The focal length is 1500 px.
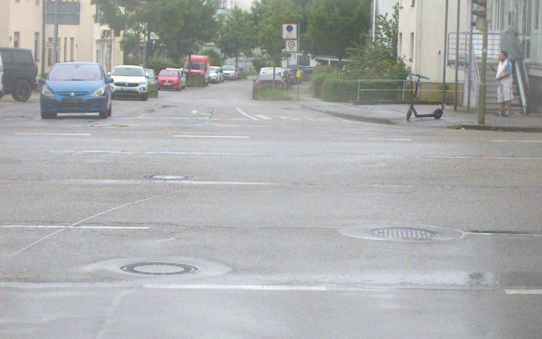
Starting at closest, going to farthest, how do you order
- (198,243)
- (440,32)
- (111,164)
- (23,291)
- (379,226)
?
(23,291)
(198,243)
(379,226)
(111,164)
(440,32)

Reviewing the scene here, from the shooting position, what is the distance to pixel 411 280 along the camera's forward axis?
13.2 meters

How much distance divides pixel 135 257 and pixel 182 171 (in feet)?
25.4

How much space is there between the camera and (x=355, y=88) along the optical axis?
75616mm

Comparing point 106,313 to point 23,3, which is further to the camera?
point 23,3

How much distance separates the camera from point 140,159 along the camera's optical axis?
77.2 ft

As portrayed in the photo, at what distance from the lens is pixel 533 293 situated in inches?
494

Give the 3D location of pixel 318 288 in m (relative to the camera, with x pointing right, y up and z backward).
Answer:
(0.40, -1.00, -12.63)

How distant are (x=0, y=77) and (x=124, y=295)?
36.7 m

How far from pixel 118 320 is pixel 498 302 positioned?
10.3ft

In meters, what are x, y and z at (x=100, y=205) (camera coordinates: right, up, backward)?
(-2.04, -0.43, -17.83)

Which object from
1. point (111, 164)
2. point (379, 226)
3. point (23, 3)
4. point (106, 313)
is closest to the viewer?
point (106, 313)

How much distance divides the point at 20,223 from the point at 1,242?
1390mm

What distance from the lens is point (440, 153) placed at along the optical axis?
2516 centimetres

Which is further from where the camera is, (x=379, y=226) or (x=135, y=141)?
(x=135, y=141)

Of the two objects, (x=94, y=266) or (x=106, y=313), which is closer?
(x=106, y=313)

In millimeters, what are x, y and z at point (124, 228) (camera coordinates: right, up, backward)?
(-1570, -631, -16030)

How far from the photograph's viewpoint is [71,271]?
1332 centimetres

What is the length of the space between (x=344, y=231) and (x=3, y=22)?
169ft

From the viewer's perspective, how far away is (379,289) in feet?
41.3

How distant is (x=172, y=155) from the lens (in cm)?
2452

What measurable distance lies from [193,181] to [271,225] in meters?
4.47

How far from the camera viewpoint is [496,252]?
14787 mm
